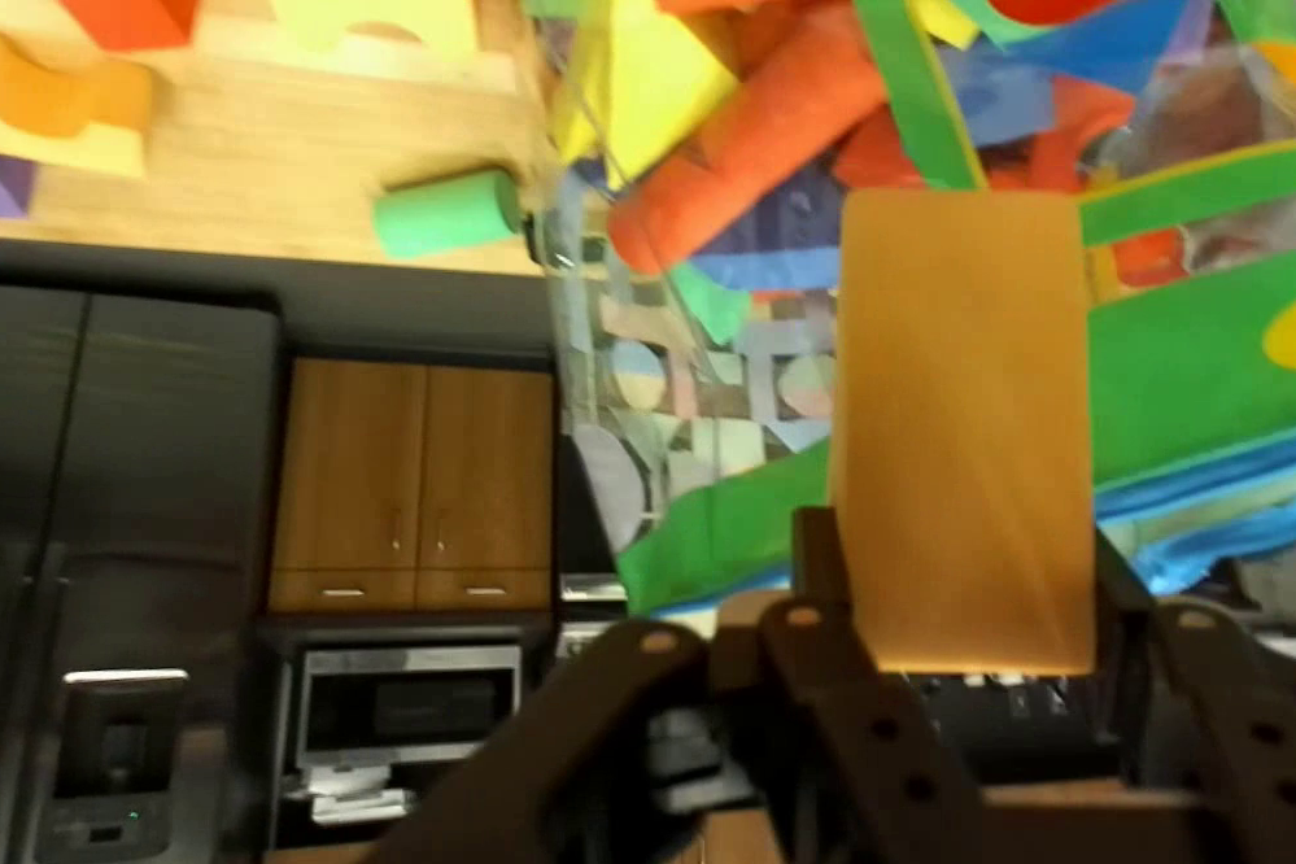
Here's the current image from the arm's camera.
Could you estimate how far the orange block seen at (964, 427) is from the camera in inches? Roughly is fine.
6
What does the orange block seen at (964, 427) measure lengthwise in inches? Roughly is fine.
3
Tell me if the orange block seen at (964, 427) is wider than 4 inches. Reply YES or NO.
NO
